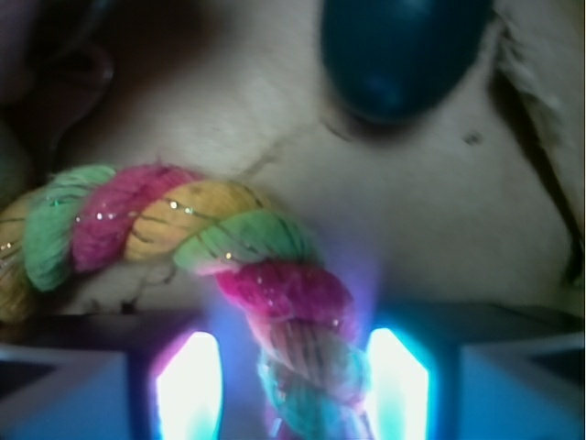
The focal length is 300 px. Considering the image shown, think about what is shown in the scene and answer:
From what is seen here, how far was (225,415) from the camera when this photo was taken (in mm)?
65

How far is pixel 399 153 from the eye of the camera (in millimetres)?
58

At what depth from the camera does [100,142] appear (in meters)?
0.061

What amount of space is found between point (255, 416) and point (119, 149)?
64 millimetres

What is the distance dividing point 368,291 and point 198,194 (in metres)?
0.039

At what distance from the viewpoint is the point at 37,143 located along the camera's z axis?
2.37 inches

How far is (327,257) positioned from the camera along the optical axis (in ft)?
0.201

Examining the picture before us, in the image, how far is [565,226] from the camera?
0.192ft

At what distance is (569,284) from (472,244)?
0.026 metres

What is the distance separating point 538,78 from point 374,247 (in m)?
0.044

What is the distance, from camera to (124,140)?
6.1 centimetres

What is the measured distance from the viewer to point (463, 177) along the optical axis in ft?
0.191

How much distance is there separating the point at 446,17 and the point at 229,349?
0.068m

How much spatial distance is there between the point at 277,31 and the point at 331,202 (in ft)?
0.113

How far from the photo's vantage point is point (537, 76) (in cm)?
5.0

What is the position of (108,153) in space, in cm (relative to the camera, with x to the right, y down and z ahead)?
(-3.5, -1.5, 6.1)

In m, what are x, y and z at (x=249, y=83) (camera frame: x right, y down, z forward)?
(-0.006, -0.027, 0.058)

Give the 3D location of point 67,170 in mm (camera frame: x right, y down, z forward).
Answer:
(-44, -11, 61)
